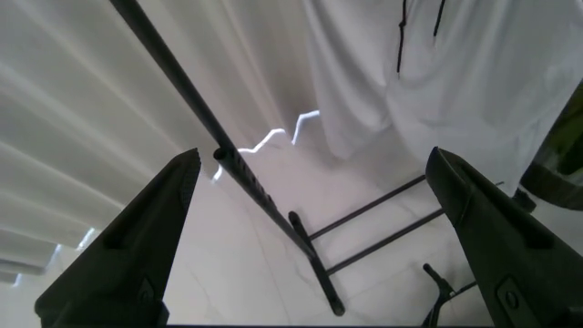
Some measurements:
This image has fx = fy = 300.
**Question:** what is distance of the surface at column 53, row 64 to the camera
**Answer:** About 81 cm.

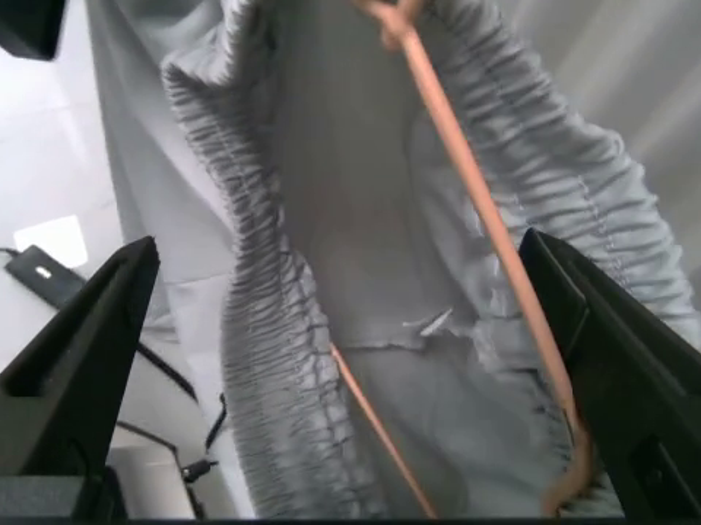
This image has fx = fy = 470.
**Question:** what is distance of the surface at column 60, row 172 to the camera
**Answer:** About 132 cm.

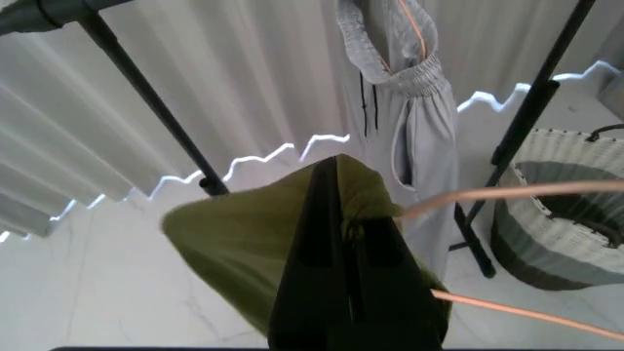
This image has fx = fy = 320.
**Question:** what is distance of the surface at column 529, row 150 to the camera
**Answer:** About 98 cm.

